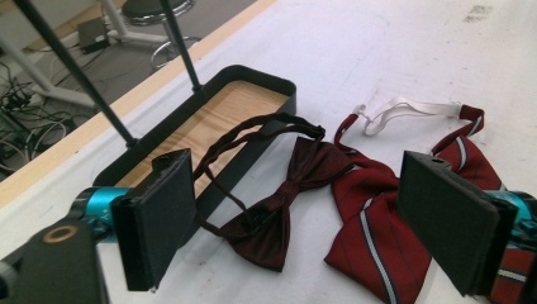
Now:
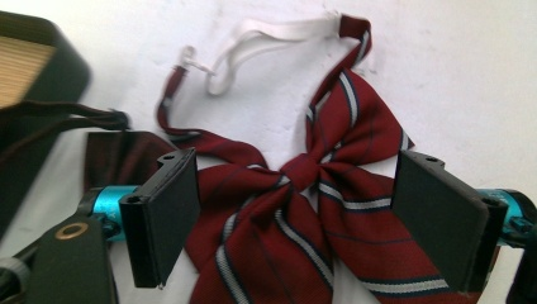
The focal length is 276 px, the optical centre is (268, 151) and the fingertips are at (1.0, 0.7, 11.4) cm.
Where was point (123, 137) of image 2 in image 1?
[318, 142]
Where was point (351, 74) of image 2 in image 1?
[465, 139]
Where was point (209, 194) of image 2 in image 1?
[358, 183]
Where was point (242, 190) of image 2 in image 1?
[380, 184]
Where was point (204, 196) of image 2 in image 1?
[354, 184]
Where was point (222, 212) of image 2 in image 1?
[365, 194]
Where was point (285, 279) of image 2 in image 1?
[399, 241]
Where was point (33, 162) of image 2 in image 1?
[264, 145]
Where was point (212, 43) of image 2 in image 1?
[371, 107]
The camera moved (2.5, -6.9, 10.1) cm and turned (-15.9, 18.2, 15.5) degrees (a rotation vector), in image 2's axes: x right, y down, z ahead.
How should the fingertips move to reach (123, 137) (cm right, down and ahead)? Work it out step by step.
Same point in image 1: (318, 142)
Lens distortion: small
With the camera's turn undone = (318, 142) rotated by (15.9, -18.2, -15.5) degrees = (215, 61)
Disparity in x = 215 - 123 = 92 px
Pixels from centre = 215 - 268 = -53 px
Depth = (focal length * move right - pixels from centre * move ahead) / disparity = (276 * 2.5 - (-53) * 10.1) / 92 = (690 - (-535.3)) / 92 = 1225.3 / 92 = 13.3 cm
Right of the camera = (x - centre x) * depth / focal length = (123 - 268) * 13.3 / 276 = -7.0 cm
Down from the camera = (y - centre y) * depth / focal length = (137 - 151) * 13.3 / 276 = -0.7 cm
From the fingertips = (right, down, depth) - fingertips = (-7.0, -0.7, 13.3) - (1.0, 0.7, 11.4) = (-8.0, -1.4, 1.9) cm
Between the fingers? no
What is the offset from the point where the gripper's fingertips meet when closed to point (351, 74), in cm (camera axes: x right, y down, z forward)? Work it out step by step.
Same point in image 1: (465, 139)
Lens distortion: small
With the camera's turn undone = (465, 139) rotated by (15.9, -18.2, -15.5) degrees = (344, 29)
Disparity in y = 29 - 74 = -45 px
Pixels from centre = 29 - 151 = -122 px
Depth = (focal length * move down - pixels from centre * move ahead) / disparity = (276 * (-6.9) - (-122) * 10.1) / (-45) = (-1904.4 - (-1232.2)) / (-45) = -672.2 / (-45) = 14.9 cm
Right of the camera = (x - centre x) * depth / focal length = (351 - 268) * 14.9 / 276 = 4.5 cm
Down from the camera = (y - centre y) * depth / focal length = (74 - 151) * 14.9 / 276 = -4.2 cm
From the fingertips = (right, down, depth) - fingertips = (4.5, -4.2, 14.9) - (1.0, 0.7, 11.4) = (3.5, -4.9, 3.5) cm
Between the fingers? no
